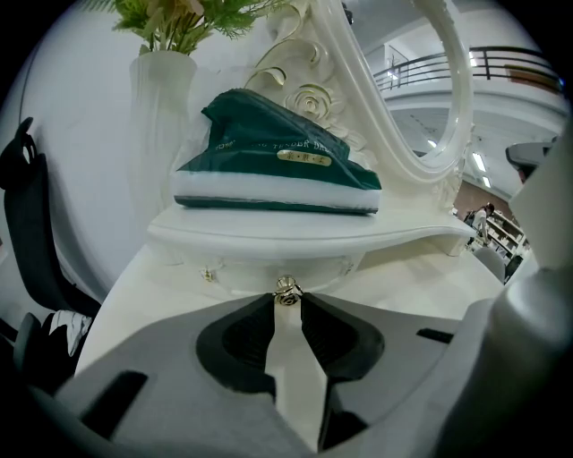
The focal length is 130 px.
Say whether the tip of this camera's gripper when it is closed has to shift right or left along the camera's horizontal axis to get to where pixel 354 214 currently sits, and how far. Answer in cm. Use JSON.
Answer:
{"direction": "right", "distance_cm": 4.9}

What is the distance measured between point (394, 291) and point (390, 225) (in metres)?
0.12

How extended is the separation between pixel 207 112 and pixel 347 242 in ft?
0.48

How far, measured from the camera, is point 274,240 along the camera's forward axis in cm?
7.0

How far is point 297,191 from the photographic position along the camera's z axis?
0.08 meters

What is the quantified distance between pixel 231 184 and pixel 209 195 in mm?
16

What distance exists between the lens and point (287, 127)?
0.235 feet

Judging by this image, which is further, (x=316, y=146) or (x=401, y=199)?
(x=401, y=199)

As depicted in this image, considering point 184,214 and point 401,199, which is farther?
point 401,199

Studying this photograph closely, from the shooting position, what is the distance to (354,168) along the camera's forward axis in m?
0.09

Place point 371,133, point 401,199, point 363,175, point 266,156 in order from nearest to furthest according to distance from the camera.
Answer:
1. point 266,156
2. point 363,175
3. point 371,133
4. point 401,199

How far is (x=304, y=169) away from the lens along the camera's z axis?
3.01 inches

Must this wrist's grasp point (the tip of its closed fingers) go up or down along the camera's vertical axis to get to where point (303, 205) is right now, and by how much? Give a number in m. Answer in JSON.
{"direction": "up", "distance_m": 0.070}

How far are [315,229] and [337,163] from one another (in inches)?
1.74

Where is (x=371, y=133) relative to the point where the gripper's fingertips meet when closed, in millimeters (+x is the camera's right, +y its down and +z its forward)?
(118, -196, 47)

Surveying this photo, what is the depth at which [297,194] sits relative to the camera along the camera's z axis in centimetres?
8.6

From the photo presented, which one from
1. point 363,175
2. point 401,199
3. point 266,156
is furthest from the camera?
point 401,199

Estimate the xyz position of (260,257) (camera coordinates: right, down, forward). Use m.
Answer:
(-0.014, 0.015, 0.069)

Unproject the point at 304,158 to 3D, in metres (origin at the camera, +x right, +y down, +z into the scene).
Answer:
(0.010, -0.041, 0.073)

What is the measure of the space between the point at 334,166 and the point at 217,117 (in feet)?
0.32

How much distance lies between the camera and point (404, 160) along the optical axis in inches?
7.10

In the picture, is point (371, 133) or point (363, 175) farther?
point (371, 133)

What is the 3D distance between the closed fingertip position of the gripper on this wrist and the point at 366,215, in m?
0.09

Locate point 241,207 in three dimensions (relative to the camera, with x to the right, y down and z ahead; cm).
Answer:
(-3.0, -1.4, 8.7)

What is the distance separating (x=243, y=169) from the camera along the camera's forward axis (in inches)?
2.84

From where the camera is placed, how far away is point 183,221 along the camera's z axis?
0.233 ft

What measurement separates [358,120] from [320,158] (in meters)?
0.16
